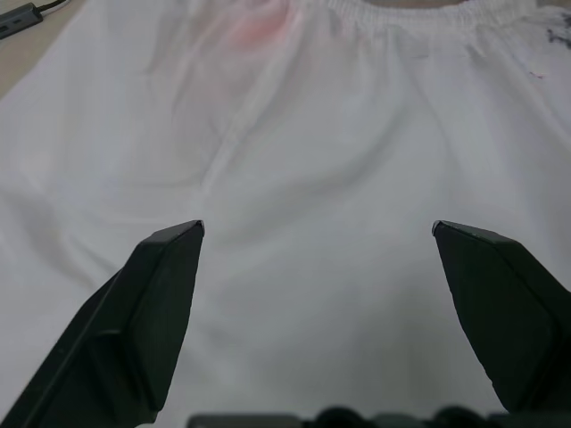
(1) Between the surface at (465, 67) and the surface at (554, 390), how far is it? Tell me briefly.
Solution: Just about 0.232 m.
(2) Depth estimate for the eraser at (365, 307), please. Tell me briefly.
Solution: There isn't an eraser in this view.
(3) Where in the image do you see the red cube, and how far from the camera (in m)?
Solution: This image doesn't seem to have a red cube in it.
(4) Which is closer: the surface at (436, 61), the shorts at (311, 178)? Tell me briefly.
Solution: Looks like the shorts at (311, 178).
